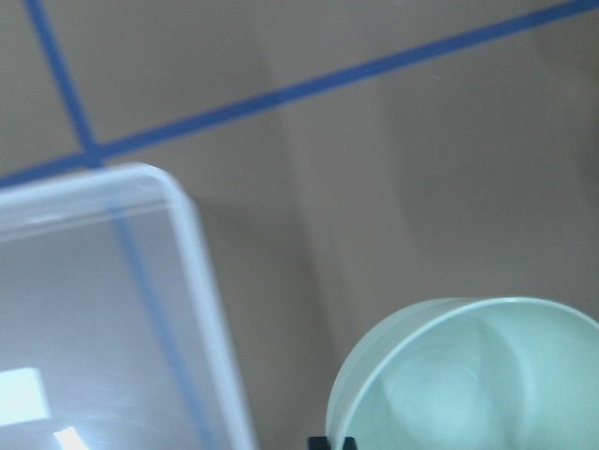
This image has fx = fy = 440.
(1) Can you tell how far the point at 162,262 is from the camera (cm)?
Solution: 28 centimeters
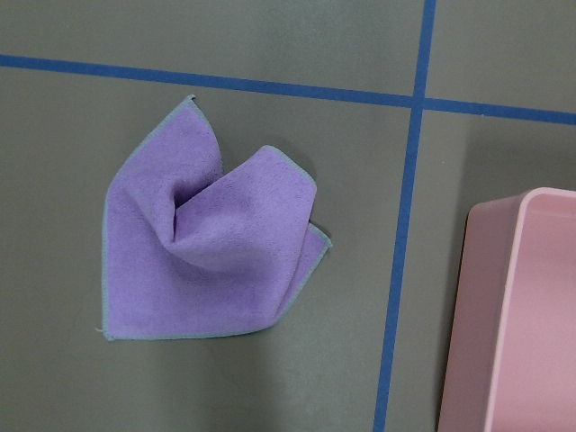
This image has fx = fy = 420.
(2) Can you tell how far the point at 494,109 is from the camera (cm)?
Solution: 36 centimeters
